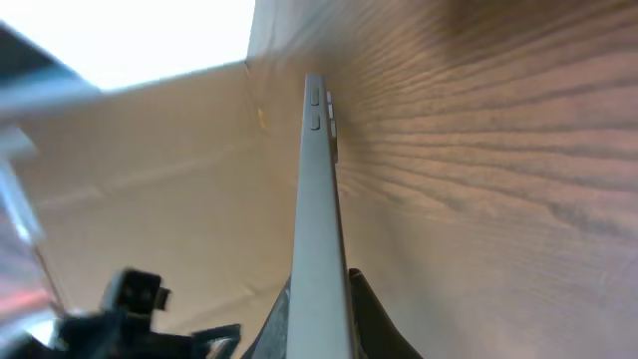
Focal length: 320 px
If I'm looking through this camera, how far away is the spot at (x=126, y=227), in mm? 777 millimeters
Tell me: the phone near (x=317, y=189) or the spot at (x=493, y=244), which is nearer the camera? the phone near (x=317, y=189)
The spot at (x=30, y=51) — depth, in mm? 707 millimeters
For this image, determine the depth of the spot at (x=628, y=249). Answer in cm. 12.9 centimeters
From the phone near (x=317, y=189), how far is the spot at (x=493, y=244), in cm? 16.1 centimeters
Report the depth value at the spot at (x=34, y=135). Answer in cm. 71.8 centimeters
